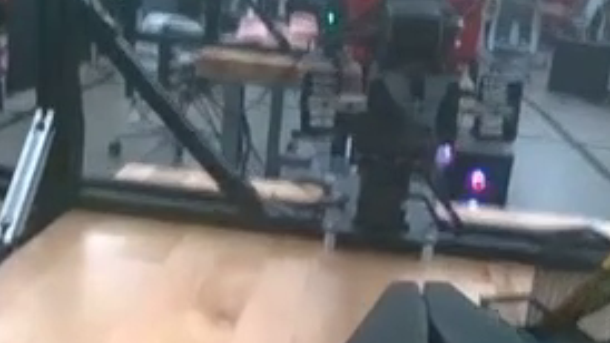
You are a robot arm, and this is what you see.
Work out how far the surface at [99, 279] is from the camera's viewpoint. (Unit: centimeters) 66.5
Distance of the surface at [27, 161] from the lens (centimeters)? 76.7
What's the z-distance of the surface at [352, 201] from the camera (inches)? 33.7
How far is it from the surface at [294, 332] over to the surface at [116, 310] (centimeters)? 15.1
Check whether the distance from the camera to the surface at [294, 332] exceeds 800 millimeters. nope
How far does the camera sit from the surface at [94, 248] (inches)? 28.8
